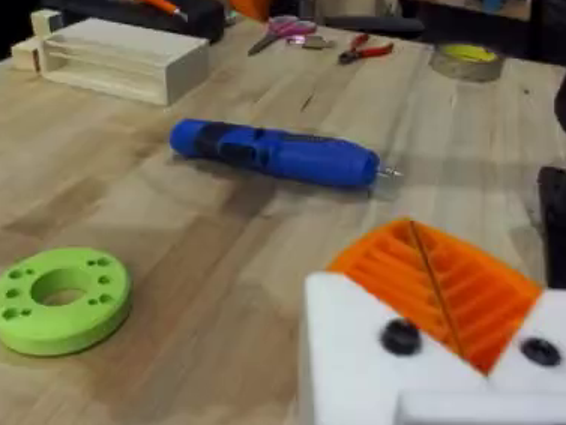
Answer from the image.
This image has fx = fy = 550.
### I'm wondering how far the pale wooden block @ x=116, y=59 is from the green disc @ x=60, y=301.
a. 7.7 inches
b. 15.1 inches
b. 15.1 inches

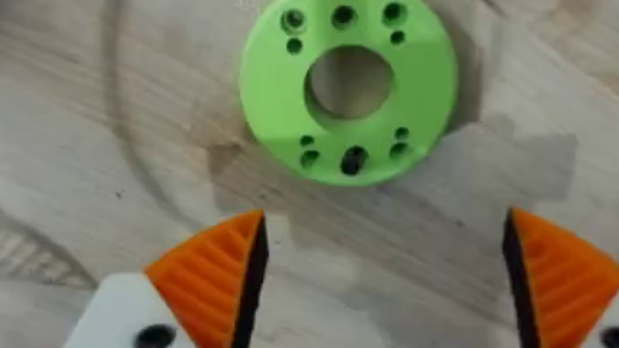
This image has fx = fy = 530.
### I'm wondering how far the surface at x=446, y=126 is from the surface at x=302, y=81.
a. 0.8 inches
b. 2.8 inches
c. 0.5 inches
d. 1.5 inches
b. 2.8 inches

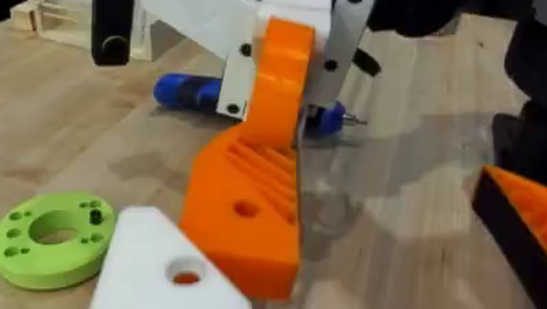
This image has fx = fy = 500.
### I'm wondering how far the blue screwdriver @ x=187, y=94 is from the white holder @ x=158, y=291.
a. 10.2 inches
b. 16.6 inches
b. 16.6 inches

